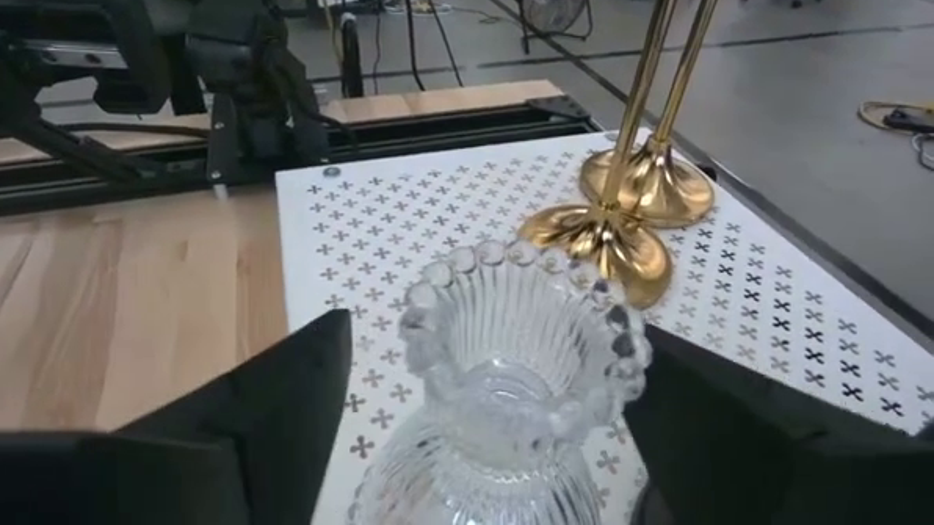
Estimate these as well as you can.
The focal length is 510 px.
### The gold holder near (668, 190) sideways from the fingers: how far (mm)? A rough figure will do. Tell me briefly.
Close to 104 mm to the right.

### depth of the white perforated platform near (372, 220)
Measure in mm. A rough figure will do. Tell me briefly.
245 mm, roughly.

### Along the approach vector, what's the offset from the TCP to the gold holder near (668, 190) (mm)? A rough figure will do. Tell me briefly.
The gold holder near (668, 190): 147 mm.

